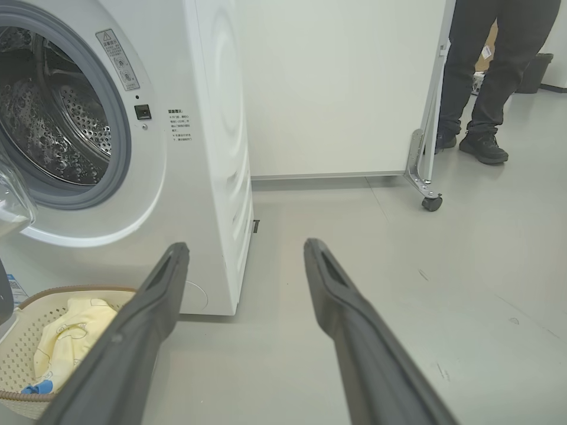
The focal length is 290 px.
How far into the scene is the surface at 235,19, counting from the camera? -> about 63.7 cm
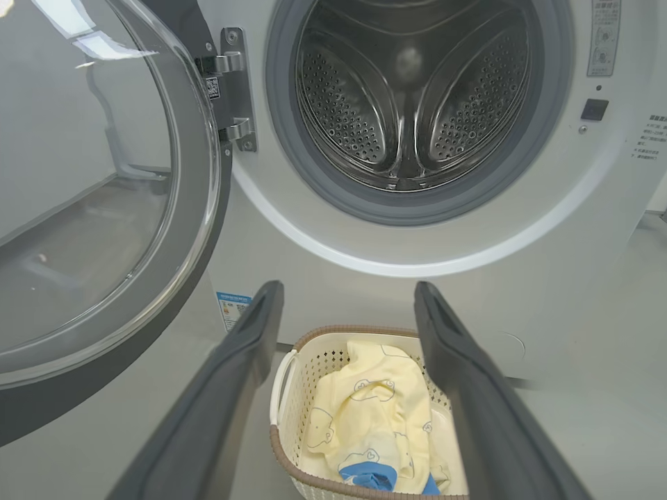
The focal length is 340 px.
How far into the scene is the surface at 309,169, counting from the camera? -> about 44.0 cm
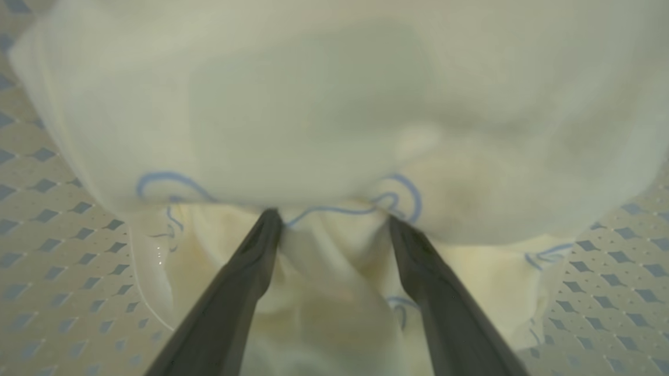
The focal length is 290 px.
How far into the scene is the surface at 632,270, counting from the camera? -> about 11.5 cm
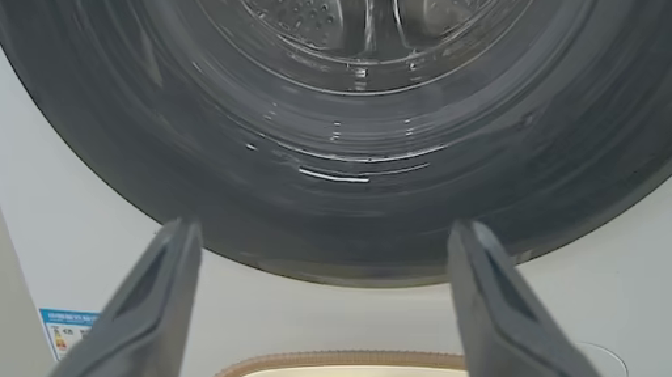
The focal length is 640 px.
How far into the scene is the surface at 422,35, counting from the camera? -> about 46.3 cm
